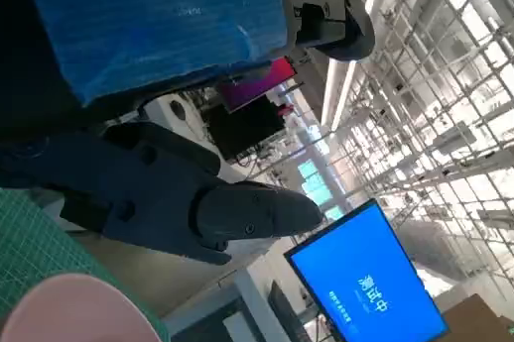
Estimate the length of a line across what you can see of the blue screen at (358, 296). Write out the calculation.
Actual size: about 31.6 cm
Endpoints: (327, 317), (411, 261)
Size in the image = sqrt((411 - 327)^2 + (317 - 261)^2) = 101 px
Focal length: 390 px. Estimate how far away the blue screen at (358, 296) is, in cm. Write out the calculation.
Depth = focal length * actual size / size in the image = 390 * 31.6 / 101 = 122.0 cm
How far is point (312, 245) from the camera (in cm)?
119.7
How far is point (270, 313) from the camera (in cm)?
103.7
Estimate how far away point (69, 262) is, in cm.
45.3
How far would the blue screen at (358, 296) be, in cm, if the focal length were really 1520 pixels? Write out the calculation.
Depth = focal length * actual size / size in the image = 1520 * 31.6 / 101 = 475.6 cm
